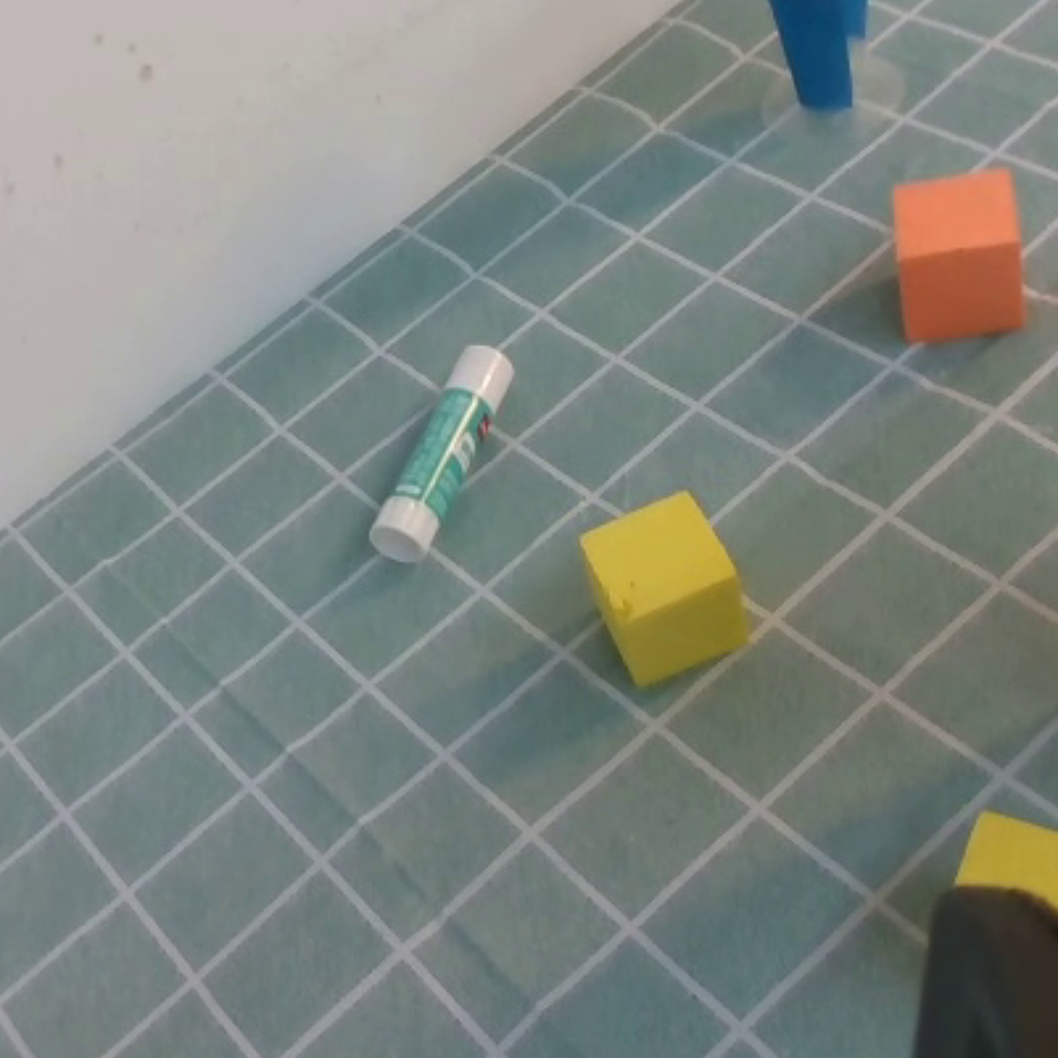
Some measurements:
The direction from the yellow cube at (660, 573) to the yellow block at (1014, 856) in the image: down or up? down
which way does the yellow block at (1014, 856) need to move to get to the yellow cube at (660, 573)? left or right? left
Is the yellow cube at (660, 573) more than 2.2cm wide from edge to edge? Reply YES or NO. YES
